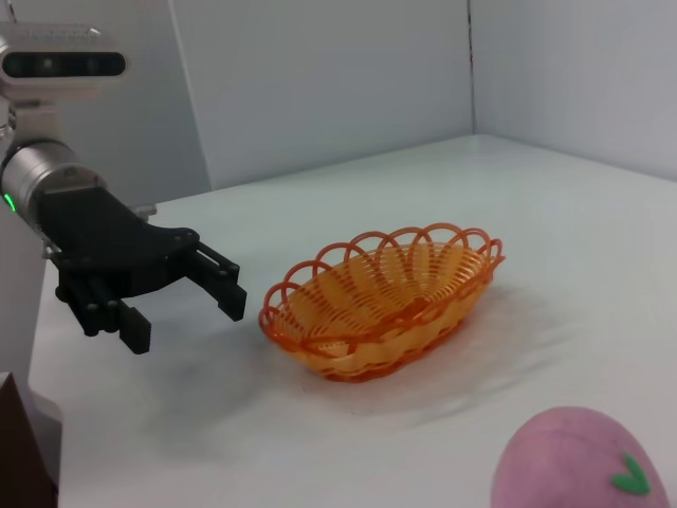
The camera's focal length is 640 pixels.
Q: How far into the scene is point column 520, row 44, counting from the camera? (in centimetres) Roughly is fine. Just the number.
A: 78
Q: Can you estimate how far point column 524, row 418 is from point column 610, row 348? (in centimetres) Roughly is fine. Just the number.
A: 8
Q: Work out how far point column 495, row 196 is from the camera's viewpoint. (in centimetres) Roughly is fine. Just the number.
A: 63
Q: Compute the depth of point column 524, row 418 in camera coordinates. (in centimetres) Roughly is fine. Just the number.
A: 30
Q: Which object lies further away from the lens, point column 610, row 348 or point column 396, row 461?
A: point column 610, row 348
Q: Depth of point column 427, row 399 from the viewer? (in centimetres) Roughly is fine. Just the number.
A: 33
